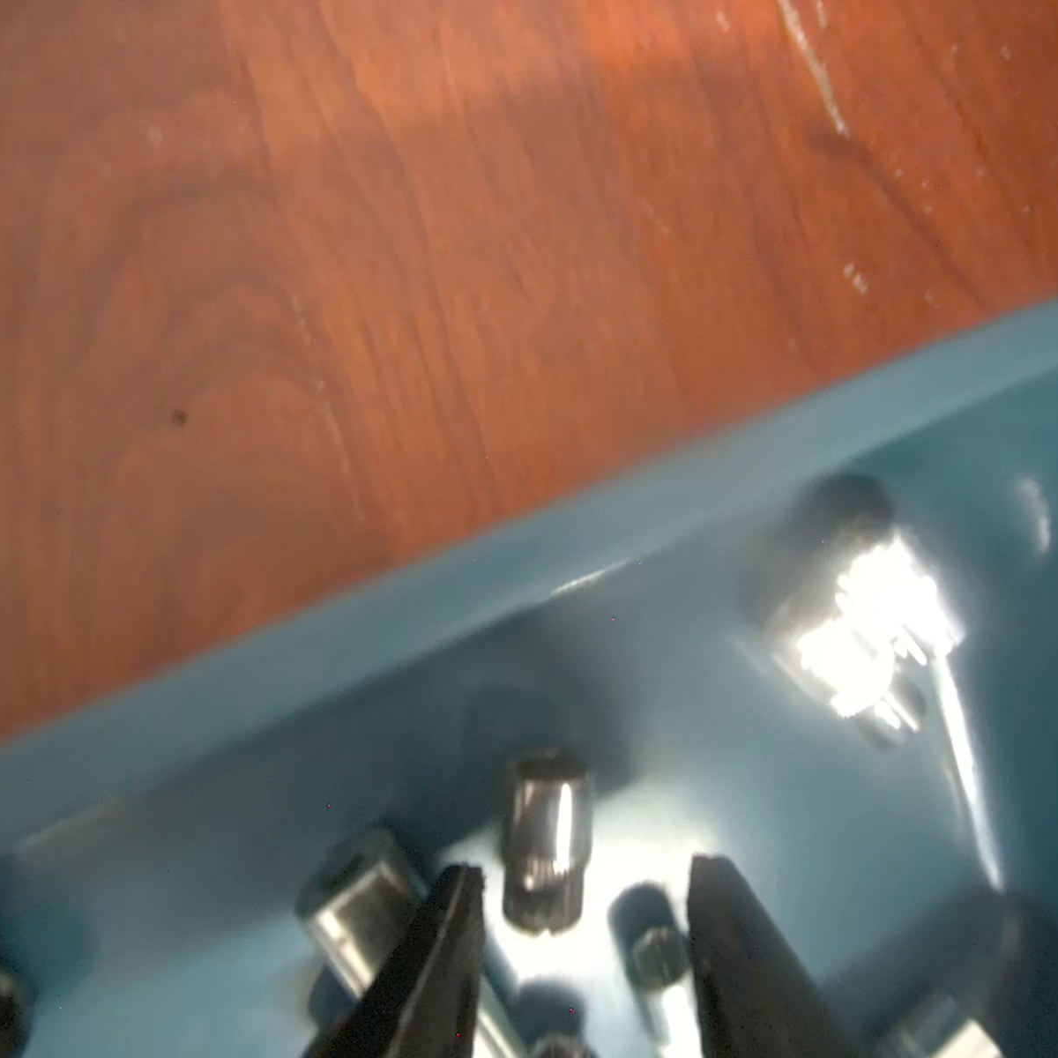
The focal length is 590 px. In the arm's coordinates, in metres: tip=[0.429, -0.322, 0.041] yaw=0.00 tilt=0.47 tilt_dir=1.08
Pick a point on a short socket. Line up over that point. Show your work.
Short socket: pixel (548, 824)
Going straight down, the gripper lands at: (582, 838)
Offset right in the image ~ -0.006 m
Offset up in the image ~ 0.003 m
Image right, in the arm's axes = (cos(yaw), sin(yaw)) = (cos(0.00), sin(0.00)) = (1.000, 0.000)
Image up, in the arm's axes = (-sin(yaw), cos(yaw)) = (0.000, 1.000)
Move = offset right * image right + offset up * image up = -0.006 * (1.000, 0.000) + 0.003 * (0.000, 1.000) = (-0.006, 0.003) m
Goal = tip + move = (0.429, -0.322) + (-0.006, 0.003) = (0.423, -0.319) m
Distance to move = sqrt((-0.006)**2 + 0.003**2) = 0.007 m
Lined up to begin with (within 0.02 m)? 0.007 < 0.02, so yes
